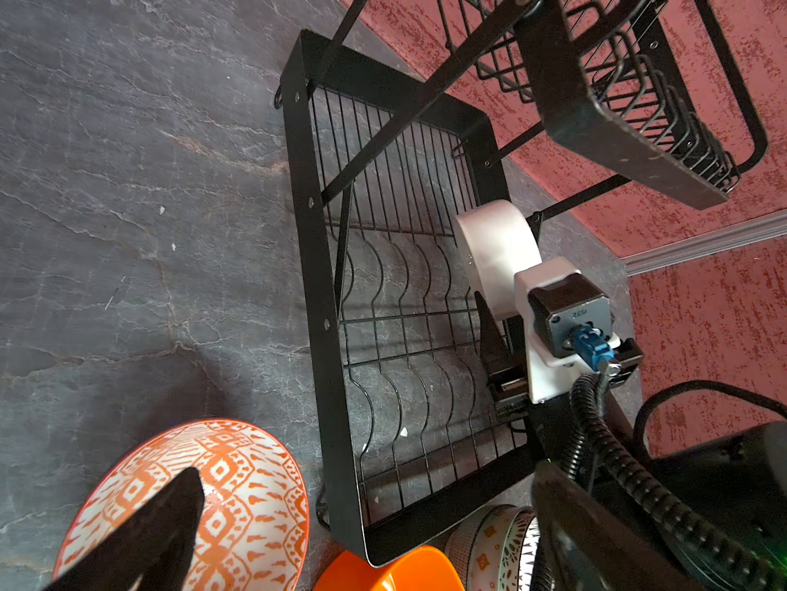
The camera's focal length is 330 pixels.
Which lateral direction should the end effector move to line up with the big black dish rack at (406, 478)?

right

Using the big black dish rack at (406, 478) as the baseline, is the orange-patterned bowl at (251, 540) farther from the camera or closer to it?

closer

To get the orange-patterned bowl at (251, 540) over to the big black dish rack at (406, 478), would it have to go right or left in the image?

right

